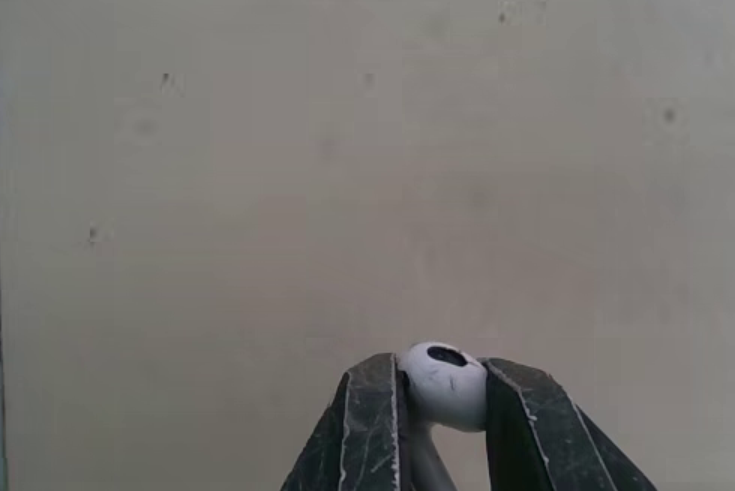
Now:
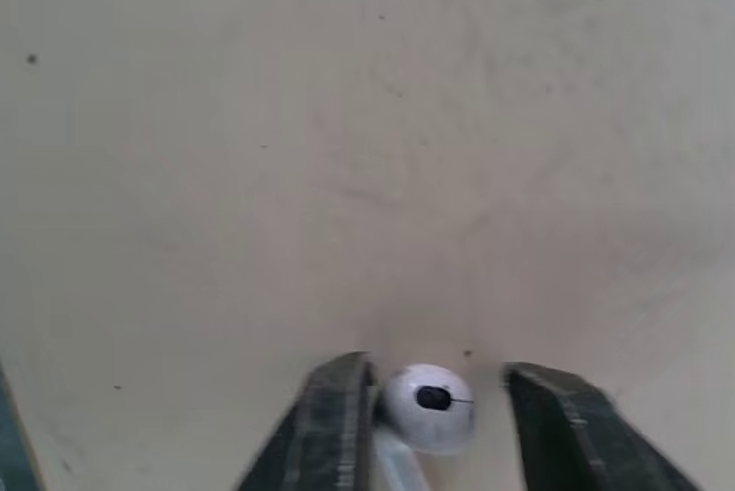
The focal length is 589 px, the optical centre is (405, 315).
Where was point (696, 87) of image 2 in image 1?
[593, 255]
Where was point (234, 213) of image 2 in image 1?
[217, 341]
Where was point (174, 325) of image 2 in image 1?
[153, 428]
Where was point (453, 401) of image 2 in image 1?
moved
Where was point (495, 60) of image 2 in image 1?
[429, 235]
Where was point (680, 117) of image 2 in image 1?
[581, 277]
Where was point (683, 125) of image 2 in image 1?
[584, 283]
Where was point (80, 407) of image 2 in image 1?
out of view
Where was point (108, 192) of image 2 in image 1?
[125, 321]
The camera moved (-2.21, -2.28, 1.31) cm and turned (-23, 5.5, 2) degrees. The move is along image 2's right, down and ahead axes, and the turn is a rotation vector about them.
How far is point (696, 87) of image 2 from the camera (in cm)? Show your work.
In image 1: (593, 255)
Lens distortion: small
Corrected for the turn = (593, 255) rotated by (23, -5.5, -2) degrees = (546, -10)
Disparity in x = 546 - 696 = -150 px
Pixels from centre = 546 - 405 = 141 px
Depth = (focal length · move right - pixels from centre · move ahead) / disparity = (589 · (-2.21) - 141 · 1.31) / (-150) = (-1301.69 - 184.71) / (-150) = -1486.4 / (-150) = 9.9 cm
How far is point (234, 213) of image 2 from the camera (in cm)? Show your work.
In image 1: (217, 341)
Lens distortion: small
Corrected for the turn = (217, 341) rotated by (23, -5.5, -2) degrees = (134, 100)
Disparity in y = 100 - 213 = -113 px
Pixels from centre = 100 - 315 = -215 px
Depth = (focal length · move down - pixels from centre · move ahead) / disparity = (589 · (-2.28) - (-215) · 1.31) / (-113) = (-1342.92 - (-281.65)) / (-113) = -1061.27 / (-113) = 9.4 cm
